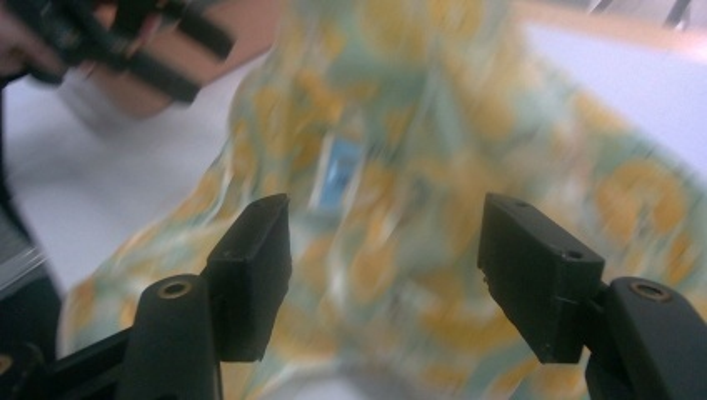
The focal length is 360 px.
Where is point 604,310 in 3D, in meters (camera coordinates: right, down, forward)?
(0.046, 0.020, 0.065)

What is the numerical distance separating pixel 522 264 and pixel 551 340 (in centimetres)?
1.7

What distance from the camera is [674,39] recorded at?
37.7cm

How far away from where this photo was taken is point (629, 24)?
0.407 m

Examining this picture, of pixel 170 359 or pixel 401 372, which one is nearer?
pixel 170 359

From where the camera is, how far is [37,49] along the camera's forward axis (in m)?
0.249

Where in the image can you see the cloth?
(401, 125)

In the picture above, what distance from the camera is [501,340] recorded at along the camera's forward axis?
0.166 meters

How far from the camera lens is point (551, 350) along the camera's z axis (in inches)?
2.85

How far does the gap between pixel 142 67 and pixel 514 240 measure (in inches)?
9.62

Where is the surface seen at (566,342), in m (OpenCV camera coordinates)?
(0.042, 0.028, 0.071)

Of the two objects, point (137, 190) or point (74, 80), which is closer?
point (137, 190)

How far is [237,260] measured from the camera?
0.067m

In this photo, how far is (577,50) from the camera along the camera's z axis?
355mm

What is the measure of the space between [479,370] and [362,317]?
61mm

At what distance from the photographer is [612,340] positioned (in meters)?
0.062

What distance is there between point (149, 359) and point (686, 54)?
0.461 m

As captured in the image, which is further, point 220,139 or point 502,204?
point 220,139
